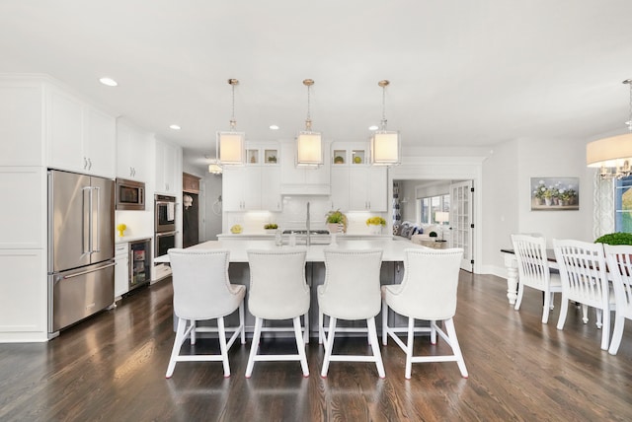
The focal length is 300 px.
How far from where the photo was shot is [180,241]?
5801 millimetres

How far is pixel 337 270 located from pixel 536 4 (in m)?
2.14

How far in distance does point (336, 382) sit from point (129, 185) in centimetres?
398

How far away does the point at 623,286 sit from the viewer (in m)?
2.68

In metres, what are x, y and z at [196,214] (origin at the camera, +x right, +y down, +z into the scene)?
(-2.84, 0.08, 7.20)

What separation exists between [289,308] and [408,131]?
12.2 ft

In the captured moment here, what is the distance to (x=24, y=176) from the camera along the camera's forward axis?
287 centimetres

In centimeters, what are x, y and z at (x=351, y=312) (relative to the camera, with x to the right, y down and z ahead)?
(26, 75, 226)

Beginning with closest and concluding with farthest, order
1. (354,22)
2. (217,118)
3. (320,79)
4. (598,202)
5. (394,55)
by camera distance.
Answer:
(354,22), (394,55), (320,79), (217,118), (598,202)

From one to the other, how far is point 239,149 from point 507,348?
3.12 meters

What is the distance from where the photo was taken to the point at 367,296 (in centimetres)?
226

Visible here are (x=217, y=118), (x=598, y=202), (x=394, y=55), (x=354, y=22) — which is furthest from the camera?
(x=598, y=202)

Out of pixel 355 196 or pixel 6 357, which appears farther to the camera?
pixel 355 196

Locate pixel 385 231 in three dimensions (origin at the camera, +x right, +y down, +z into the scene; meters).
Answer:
(1.36, 0.39, 5.93)

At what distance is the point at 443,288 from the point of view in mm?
2215

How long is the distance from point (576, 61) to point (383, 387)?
311cm

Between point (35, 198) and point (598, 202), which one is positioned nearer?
point (35, 198)

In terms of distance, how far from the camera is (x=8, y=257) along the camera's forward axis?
9.39 feet

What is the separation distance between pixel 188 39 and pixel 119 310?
334cm

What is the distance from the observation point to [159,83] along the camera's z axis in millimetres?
3053

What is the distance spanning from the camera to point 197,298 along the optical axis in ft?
7.37

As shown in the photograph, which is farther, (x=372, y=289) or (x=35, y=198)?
(x=35, y=198)

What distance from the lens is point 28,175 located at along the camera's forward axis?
2875 mm
